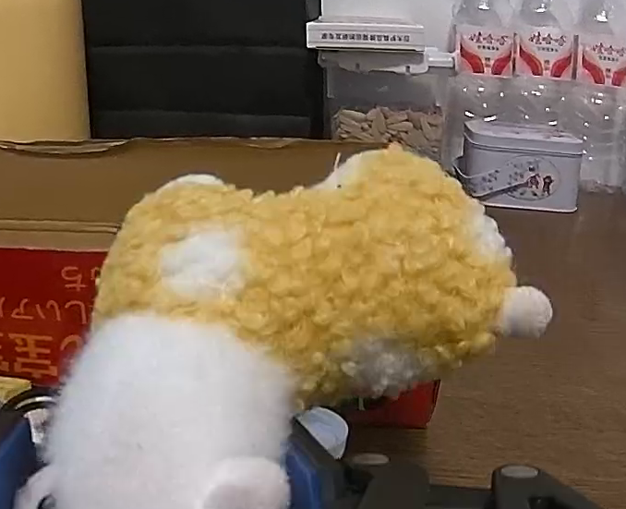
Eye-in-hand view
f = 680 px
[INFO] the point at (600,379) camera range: 31.2 cm
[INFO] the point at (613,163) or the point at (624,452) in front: the point at (624,452)
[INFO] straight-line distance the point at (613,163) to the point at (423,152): 22.7 cm
